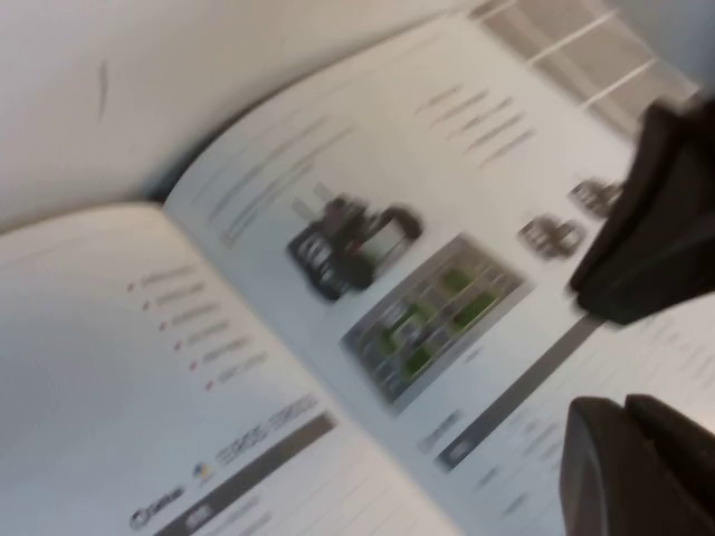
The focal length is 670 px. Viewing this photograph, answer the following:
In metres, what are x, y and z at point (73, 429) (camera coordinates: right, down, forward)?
(-0.109, 0.059, 0.265)

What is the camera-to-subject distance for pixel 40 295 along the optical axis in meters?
0.28

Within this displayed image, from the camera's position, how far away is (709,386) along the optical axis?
28.6 centimetres

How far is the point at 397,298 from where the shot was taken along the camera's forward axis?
296mm

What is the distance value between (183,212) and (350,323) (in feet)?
0.32

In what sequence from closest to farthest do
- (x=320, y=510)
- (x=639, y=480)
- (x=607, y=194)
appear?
(x=639, y=480)
(x=320, y=510)
(x=607, y=194)

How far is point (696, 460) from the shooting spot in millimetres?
88

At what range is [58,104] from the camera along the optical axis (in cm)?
27.2

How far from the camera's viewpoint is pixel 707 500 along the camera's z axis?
0.08 m

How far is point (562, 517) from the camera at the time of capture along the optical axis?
26.1cm

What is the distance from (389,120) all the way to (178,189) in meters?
0.11

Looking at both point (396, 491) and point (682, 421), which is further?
point (396, 491)

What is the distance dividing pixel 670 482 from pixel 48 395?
247 mm

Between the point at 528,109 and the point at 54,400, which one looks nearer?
the point at 54,400

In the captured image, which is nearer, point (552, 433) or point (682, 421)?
point (682, 421)

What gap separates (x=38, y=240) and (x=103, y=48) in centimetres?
9.0

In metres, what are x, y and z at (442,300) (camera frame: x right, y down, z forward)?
(0.039, 0.010, 0.294)

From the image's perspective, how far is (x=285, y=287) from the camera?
30.9 centimetres

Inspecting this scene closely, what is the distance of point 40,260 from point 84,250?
0.02 metres

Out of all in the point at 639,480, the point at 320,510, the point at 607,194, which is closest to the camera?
the point at 639,480

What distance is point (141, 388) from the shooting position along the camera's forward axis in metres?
0.27

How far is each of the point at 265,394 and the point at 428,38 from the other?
0.22 meters

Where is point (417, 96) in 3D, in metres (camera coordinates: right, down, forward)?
(0.033, -0.094, 0.351)
